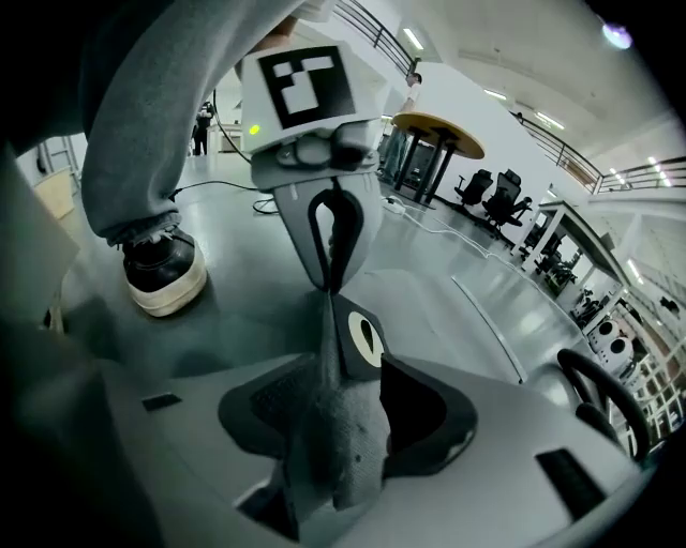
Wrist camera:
Q1. Determine the distance from the point at <466, 168> to the point at <420, 319>. Report lengths in cm. Leave out the unit.
A1. 411.3

Q2. Tell me the distance from the camera to the point at <466, 168>. Report lengths in cm. Leave out the unit.
A2. 255.2

Q3. Camera-to-point at <366, 184> range (cm)? Leave out the unit.
A3. 13.3

Q4. Which is the more distant of the point at <207, 300> and the point at <409, 270>?
A4. point at <409, 270>

